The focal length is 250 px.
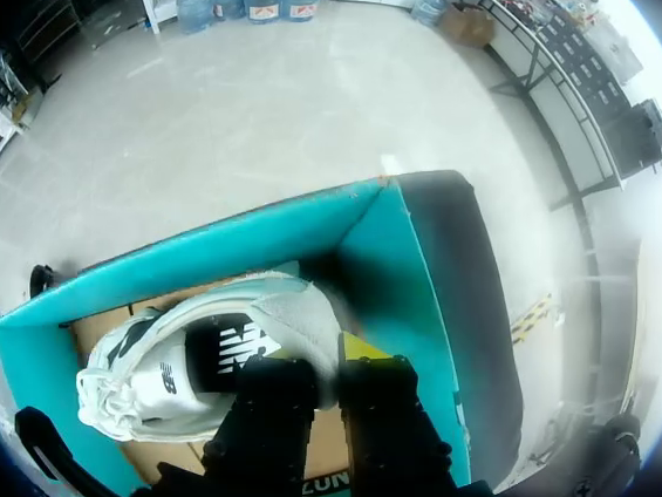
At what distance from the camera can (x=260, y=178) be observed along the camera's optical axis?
1051mm

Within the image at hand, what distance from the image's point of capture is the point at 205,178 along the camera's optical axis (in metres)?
1.01

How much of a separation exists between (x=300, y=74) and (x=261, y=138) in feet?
1.73

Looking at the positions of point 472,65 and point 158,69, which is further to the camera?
point 472,65

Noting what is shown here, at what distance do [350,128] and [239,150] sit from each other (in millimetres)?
572

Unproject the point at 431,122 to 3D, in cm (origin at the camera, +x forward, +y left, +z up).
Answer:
(128.0, -61.5, 76.6)

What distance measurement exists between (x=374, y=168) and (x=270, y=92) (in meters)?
0.72

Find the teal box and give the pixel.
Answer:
[236, 247]

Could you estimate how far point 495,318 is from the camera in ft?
0.92

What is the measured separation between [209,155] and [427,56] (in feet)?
5.77

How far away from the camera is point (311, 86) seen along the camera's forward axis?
3.876ft

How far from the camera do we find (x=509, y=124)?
1.45 metres

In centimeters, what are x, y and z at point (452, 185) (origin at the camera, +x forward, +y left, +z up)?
(30.1, -16.6, 8.5)

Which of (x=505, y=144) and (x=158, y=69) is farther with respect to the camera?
(x=505, y=144)

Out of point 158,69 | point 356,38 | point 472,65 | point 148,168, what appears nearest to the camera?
point 148,168

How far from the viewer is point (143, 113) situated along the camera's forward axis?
39.09 inches

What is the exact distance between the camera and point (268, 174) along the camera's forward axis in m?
1.06

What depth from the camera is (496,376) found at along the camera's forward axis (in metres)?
0.27
